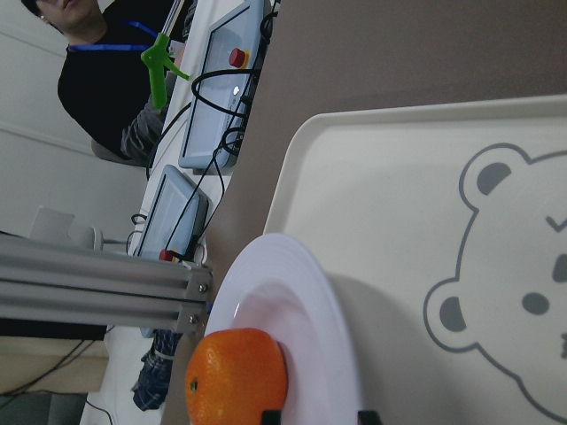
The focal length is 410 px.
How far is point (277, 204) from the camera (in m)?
0.336
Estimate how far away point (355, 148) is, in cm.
28.6
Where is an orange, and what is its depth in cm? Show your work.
Location: (235, 376)
Opposite edges: (186, 376), (286, 376)
Size in the image = 286 − 186 = 100 px
Physical size ≈ 6.0 cm
Distance = focal length × physical size / size in the image = 410 × 6.0 / 100 = 24.6 cm
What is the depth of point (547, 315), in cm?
16.7
